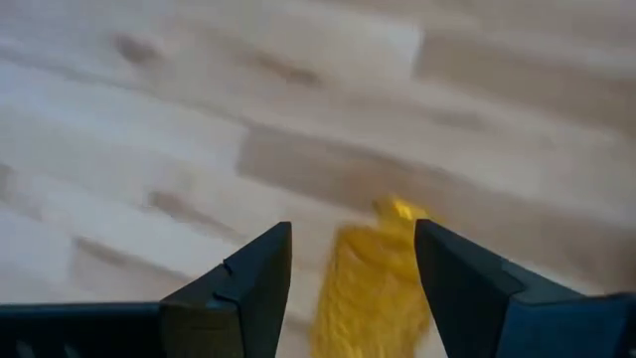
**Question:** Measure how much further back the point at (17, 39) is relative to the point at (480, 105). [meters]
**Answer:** 0.045 m.

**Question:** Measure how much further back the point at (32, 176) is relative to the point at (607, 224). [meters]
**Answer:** 0.058 m.

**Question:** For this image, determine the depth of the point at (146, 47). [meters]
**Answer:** 0.242 m.

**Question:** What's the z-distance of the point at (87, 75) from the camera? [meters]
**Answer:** 0.250 m.

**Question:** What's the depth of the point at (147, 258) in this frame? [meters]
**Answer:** 0.255 m.

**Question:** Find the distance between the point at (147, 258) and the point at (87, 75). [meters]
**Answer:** 0.151 m.

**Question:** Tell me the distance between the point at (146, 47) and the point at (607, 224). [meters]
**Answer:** 0.344 m.

